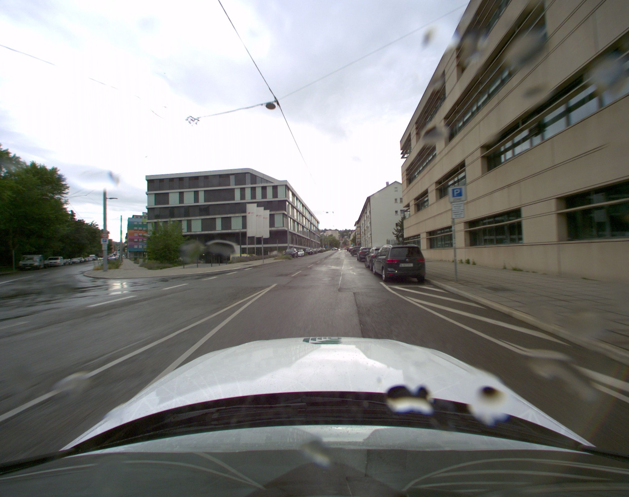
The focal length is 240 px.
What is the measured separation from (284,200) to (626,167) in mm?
53164

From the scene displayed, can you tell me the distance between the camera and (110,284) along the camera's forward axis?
26.4 m

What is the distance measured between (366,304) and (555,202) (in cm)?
926

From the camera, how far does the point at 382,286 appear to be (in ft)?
29.9

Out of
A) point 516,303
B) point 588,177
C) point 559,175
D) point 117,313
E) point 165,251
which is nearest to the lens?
point 516,303

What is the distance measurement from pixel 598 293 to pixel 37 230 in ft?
211

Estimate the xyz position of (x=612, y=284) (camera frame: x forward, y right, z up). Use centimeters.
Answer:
(690, 886, -107)

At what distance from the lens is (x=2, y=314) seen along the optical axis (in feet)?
22.8

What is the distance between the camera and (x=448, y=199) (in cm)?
919

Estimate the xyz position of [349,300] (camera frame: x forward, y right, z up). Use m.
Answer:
(6.88, 1.03, -1.50)

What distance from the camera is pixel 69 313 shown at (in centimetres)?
660

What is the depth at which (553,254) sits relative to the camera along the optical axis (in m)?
9.42

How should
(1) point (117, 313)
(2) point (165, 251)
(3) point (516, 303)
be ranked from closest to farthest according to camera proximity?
(3) point (516, 303) → (1) point (117, 313) → (2) point (165, 251)

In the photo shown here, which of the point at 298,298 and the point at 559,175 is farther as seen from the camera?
the point at 559,175

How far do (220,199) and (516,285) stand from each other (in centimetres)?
6051

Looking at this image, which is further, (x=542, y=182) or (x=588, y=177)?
(x=542, y=182)

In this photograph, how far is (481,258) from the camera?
14.5m

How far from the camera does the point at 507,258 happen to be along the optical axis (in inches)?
478

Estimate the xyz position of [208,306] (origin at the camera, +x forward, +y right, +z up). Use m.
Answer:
(6.75, -3.00, -1.61)

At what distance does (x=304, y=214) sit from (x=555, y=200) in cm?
7216

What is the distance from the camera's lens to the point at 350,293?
802cm

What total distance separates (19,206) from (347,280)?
56893mm

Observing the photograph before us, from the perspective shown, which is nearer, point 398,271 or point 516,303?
point 516,303
